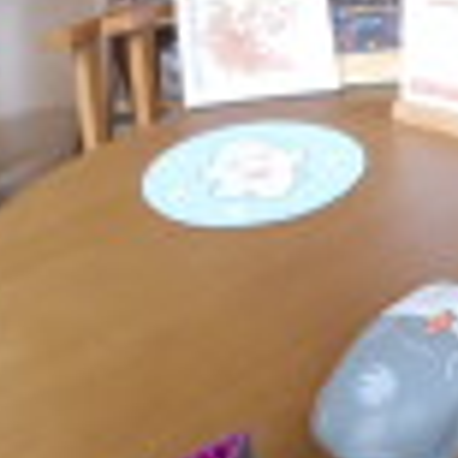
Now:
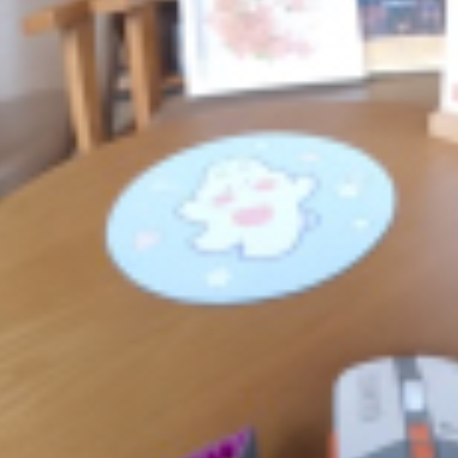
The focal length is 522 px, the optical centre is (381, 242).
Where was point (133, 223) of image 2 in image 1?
[164, 182]
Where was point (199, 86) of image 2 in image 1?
[195, 97]
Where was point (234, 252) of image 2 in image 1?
[246, 197]
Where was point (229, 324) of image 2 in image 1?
[245, 238]
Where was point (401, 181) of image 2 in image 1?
[370, 148]
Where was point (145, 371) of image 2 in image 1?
[184, 269]
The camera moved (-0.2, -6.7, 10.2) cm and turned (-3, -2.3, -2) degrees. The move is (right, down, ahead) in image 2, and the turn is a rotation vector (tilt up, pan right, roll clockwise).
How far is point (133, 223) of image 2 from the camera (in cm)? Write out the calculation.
Same point in image 1: (164, 182)
Lens distortion: too large to triangulate
Depth by eye ≈ 33.0 cm
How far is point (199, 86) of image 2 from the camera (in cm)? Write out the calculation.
Same point in image 1: (195, 97)
Lens distortion: too large to triangulate
Depth by eye ≈ 73.3 cm
